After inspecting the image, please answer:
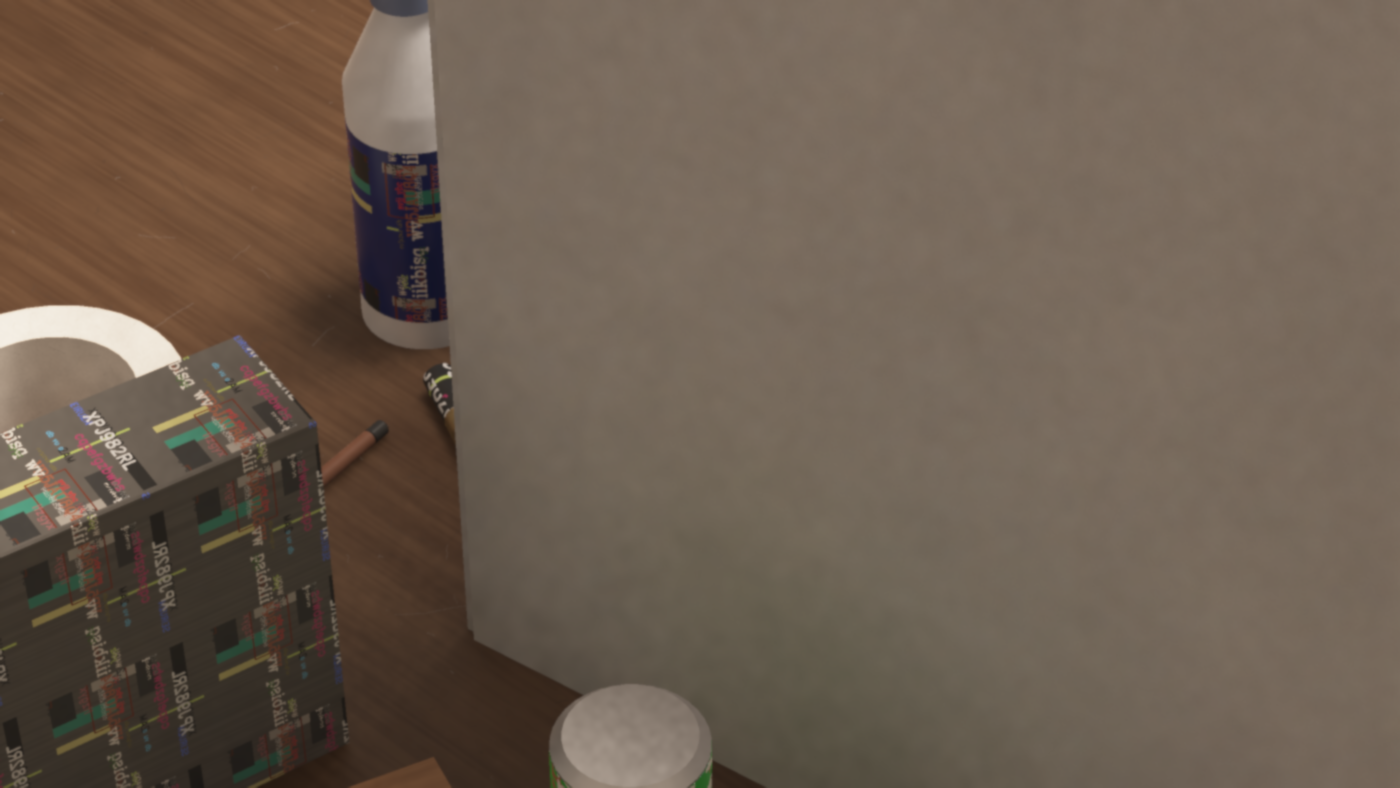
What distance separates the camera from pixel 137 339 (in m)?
1.33

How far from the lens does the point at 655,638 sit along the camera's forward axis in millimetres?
1204

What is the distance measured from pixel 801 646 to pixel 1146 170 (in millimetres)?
284

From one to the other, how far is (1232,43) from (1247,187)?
0.05 m

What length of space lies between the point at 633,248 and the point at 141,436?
0.603 ft

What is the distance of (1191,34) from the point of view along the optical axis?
89.9 centimetres

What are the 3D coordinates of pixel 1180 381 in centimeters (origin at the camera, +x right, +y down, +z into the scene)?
(14.4, -0.4, 97.6)

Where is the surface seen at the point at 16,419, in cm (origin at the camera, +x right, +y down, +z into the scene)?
(-28.6, 1.1, 135.8)

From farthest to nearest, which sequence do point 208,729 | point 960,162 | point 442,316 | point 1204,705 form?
1. point 442,316
2. point 208,729
3. point 1204,705
4. point 960,162

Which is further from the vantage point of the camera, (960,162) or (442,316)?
(442,316)

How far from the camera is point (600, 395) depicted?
1141 millimetres

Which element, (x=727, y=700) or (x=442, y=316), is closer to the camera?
(x=727, y=700)

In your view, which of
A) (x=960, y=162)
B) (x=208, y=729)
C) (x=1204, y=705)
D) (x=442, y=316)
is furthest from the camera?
(x=442, y=316)

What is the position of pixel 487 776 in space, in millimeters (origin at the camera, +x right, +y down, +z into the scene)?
(-80, 144, 1220)

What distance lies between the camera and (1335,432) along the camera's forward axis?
95.2cm

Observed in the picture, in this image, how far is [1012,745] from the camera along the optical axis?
1119mm

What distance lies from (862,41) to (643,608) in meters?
0.30

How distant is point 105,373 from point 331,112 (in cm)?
23.8

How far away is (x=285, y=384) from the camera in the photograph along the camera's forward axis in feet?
4.55

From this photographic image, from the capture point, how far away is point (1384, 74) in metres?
0.87

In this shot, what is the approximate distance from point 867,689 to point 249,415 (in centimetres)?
23.7

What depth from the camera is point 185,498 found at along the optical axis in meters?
1.11

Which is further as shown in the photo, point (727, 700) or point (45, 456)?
point (727, 700)
